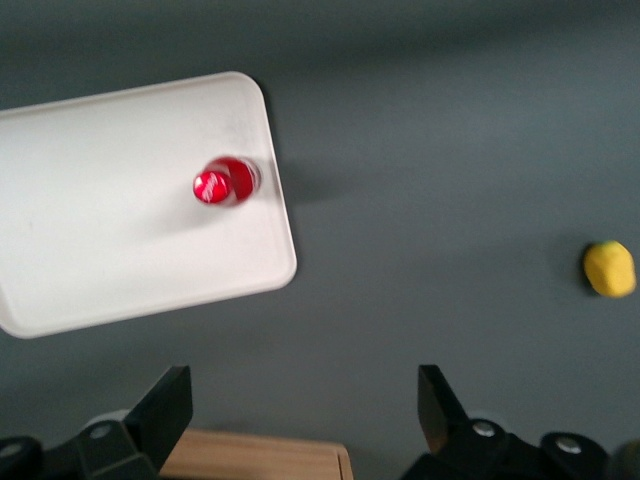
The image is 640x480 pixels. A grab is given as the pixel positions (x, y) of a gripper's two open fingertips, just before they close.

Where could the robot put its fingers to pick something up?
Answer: [[212, 151], [240, 212]]

